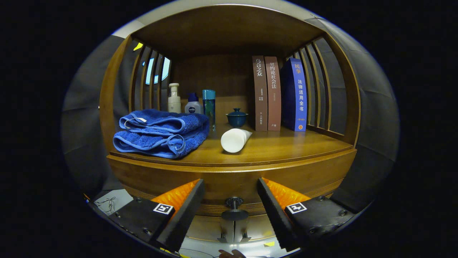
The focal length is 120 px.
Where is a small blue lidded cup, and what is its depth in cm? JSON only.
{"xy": [236, 117], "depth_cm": 35.4}
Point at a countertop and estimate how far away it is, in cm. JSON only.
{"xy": [279, 147], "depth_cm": 19.3}
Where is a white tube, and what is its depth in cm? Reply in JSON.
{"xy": [234, 139], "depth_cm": 17.2}
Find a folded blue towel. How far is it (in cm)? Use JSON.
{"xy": [161, 132], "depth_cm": 15.6}
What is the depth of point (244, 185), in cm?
13.4
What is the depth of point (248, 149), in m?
0.192
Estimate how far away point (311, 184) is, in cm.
13.8
